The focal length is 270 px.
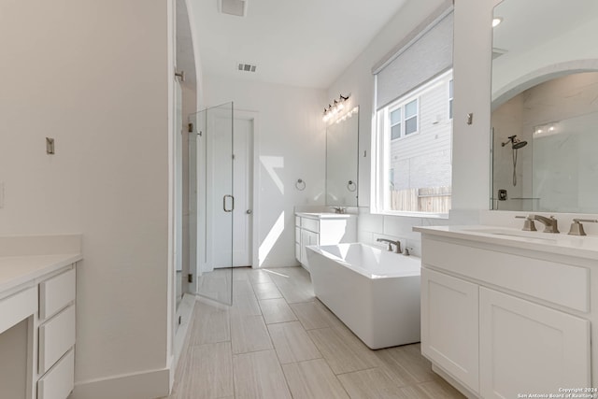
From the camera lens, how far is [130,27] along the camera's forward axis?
4.66 ft

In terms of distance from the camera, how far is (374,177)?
10.5ft

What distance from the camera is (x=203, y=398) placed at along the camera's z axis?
1441 millimetres

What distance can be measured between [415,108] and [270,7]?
198 cm

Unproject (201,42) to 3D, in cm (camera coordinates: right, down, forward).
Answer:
(-116, -186, 319)

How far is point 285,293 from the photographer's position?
3086 mm

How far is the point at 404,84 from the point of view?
104 inches

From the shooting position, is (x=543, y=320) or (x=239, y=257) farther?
(x=239, y=257)

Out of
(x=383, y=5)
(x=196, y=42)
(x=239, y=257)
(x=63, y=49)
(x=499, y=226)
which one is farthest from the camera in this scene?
(x=239, y=257)

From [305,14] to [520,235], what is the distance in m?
2.67

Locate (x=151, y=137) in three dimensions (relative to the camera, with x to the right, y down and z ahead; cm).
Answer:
(-80, -33, 146)

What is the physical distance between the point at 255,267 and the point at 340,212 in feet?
5.19

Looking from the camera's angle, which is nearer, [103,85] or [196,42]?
[103,85]

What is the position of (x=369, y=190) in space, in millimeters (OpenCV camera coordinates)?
(854, -113, 3252)

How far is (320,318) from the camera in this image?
8.00 ft

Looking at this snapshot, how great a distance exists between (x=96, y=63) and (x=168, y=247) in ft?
3.38

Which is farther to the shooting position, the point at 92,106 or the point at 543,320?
the point at 92,106

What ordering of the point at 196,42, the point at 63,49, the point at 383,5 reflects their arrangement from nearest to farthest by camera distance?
the point at 63,49 < the point at 383,5 < the point at 196,42

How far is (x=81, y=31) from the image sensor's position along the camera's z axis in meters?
1.37

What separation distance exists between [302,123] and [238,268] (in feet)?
8.32

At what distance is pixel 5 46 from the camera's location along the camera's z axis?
4.23 ft

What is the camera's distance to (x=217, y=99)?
159 inches

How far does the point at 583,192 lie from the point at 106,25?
257cm
